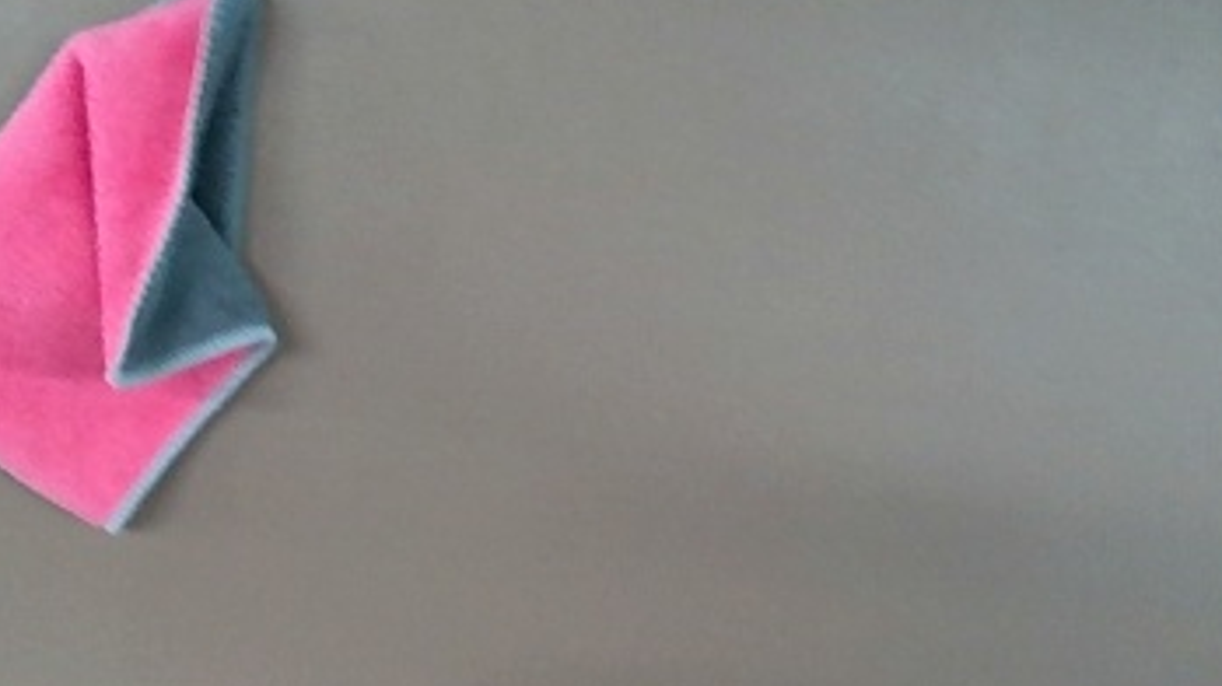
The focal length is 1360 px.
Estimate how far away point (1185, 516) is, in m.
0.545
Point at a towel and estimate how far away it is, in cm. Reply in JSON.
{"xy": [57, 299], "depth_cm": 49.2}
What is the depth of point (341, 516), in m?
0.537
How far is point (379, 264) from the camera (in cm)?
51.3
